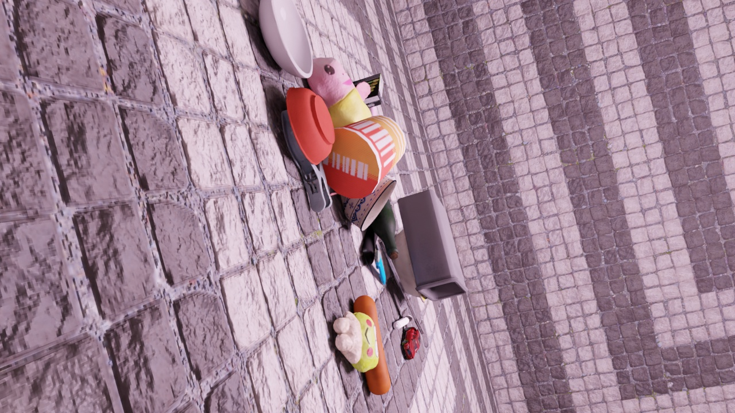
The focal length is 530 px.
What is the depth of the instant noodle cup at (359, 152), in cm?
91.1
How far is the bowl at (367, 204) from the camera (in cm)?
98.5
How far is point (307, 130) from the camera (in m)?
0.779
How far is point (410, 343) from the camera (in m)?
1.177
